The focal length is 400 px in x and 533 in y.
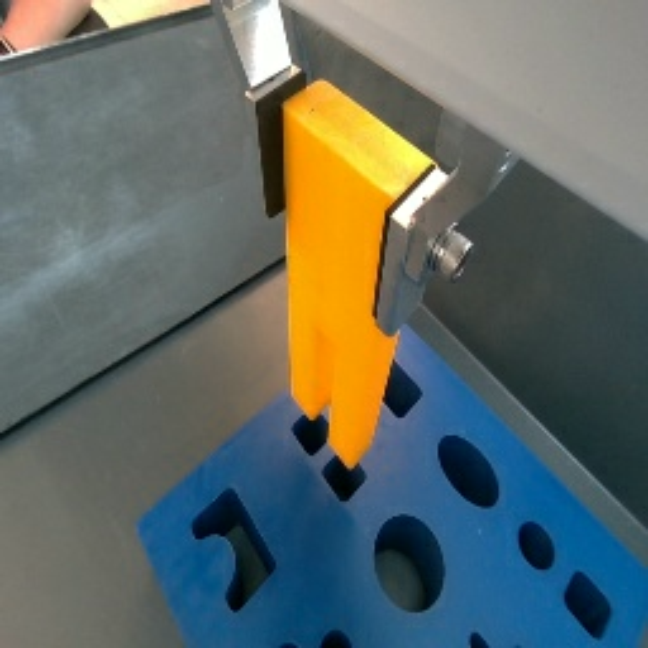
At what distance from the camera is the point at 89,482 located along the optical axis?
1.001ft

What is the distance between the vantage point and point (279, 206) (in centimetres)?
15.7

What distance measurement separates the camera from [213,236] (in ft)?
1.31

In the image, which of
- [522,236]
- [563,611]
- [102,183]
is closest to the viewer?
[563,611]

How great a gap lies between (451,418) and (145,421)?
0.25 metres

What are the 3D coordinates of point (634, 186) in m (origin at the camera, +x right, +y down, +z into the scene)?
(0.049, -0.016, 0.060)

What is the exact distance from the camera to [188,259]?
0.39m

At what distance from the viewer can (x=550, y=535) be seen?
9.82 inches

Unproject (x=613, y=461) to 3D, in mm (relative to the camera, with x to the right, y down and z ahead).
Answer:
(237, 83, 312)

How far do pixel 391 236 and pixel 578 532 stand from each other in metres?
0.23

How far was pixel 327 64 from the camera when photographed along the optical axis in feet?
1.45

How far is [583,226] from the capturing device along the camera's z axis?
296 mm

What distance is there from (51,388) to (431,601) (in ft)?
1.05

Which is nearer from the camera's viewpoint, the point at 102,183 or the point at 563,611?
the point at 563,611

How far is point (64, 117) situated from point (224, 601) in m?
0.33

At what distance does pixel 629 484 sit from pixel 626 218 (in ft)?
1.09

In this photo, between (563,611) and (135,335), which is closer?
(563,611)

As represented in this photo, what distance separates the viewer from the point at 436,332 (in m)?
0.40

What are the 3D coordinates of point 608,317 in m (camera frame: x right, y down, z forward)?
(0.221, -0.004, 0.296)

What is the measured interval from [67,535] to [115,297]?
15.1 centimetres

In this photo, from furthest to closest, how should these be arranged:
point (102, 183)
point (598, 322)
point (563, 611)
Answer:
1. point (102, 183)
2. point (598, 322)
3. point (563, 611)

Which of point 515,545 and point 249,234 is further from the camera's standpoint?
point 249,234

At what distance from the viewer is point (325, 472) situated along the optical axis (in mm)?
272
